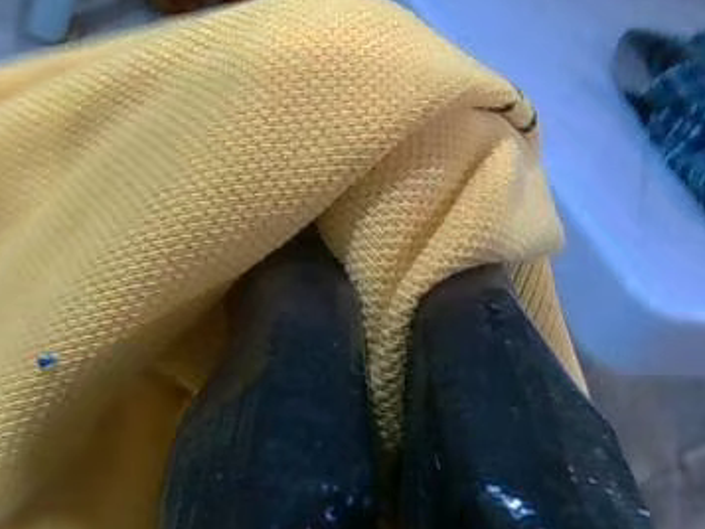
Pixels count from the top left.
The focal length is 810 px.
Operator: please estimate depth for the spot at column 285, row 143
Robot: Depth: 2.9in.
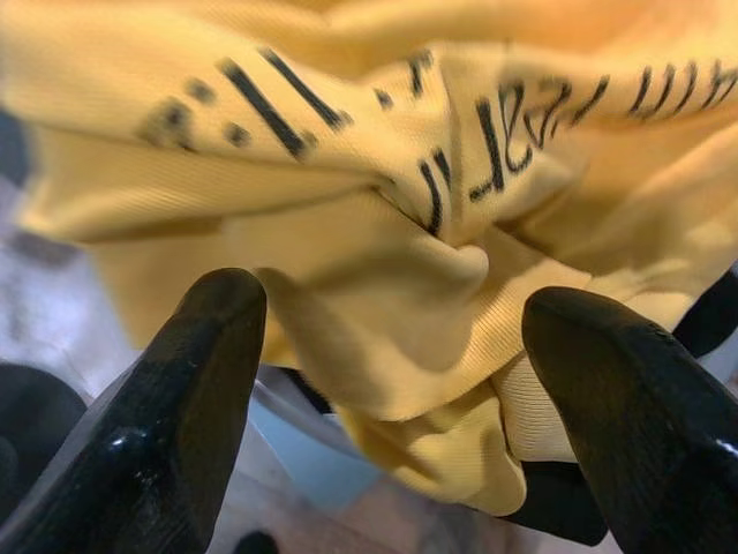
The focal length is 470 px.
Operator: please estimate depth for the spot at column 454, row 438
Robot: Depth: 5.7in.
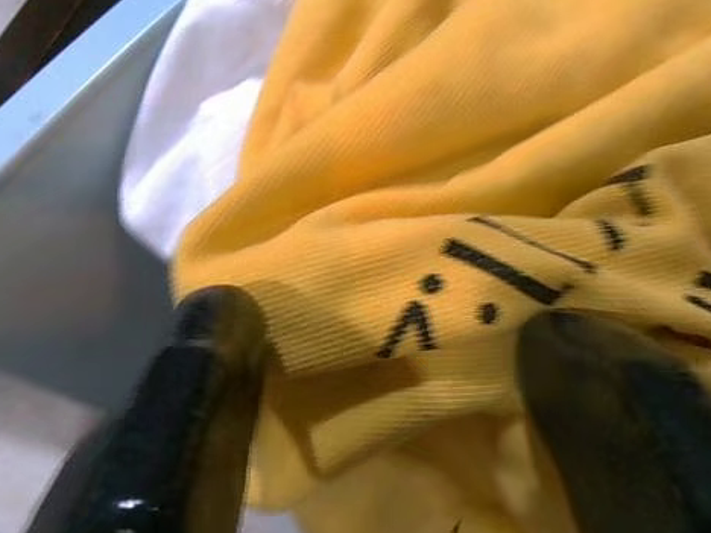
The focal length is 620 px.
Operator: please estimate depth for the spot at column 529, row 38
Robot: Depth: 5.0in.
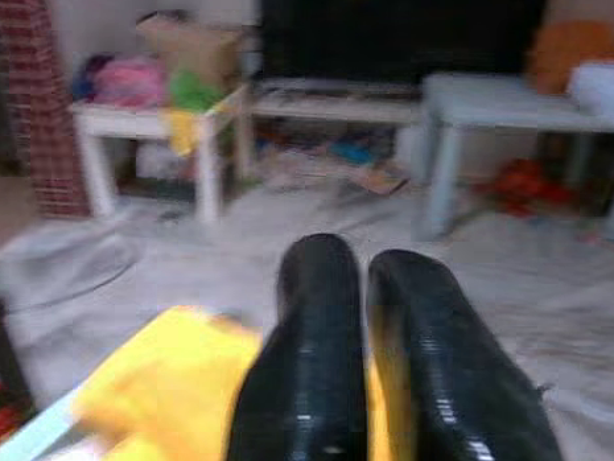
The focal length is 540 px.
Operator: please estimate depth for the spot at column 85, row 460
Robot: Depth: 12.1in.
